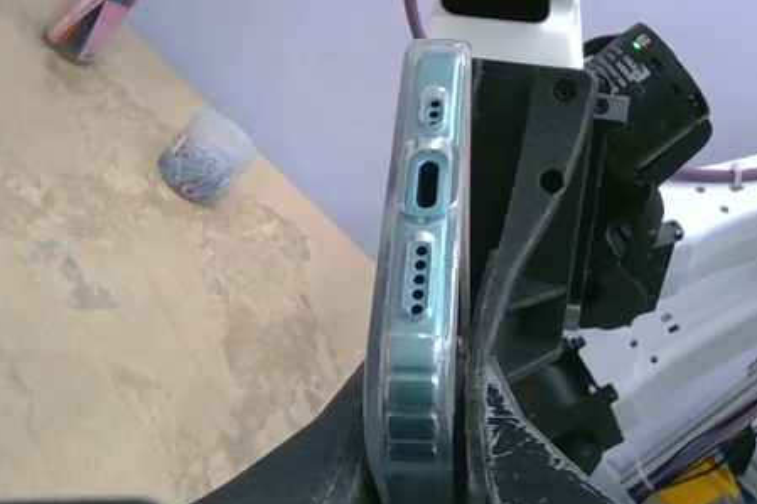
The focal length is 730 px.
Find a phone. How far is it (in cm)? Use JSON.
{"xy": [420, 273], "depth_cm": 9.8}
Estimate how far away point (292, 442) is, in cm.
9.5
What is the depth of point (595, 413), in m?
0.49
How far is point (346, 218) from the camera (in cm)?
80.1
